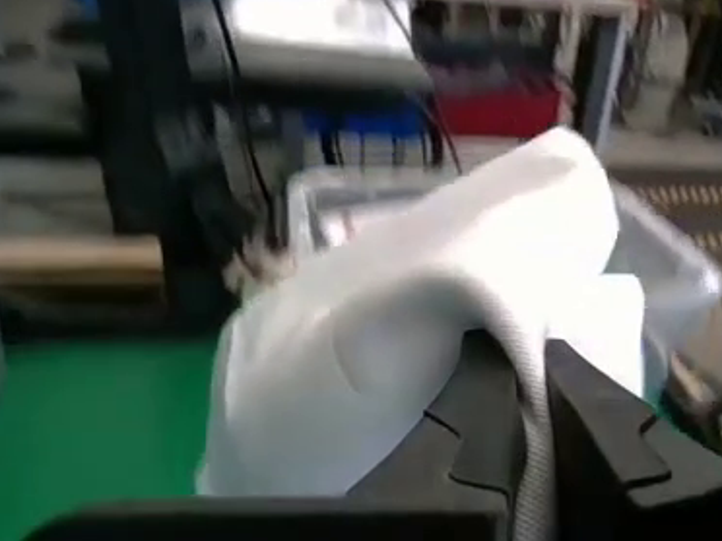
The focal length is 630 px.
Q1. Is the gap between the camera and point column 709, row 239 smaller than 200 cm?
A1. No.

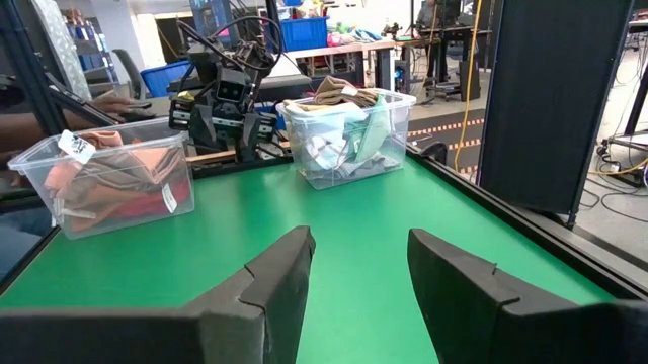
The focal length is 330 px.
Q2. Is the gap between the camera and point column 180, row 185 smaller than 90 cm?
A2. Yes.

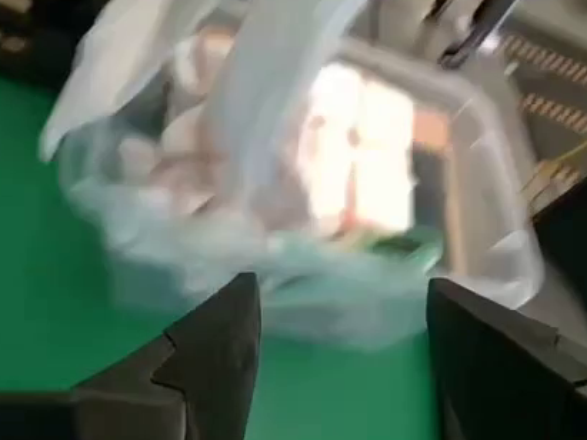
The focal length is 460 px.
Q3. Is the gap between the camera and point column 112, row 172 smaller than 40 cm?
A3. Yes.

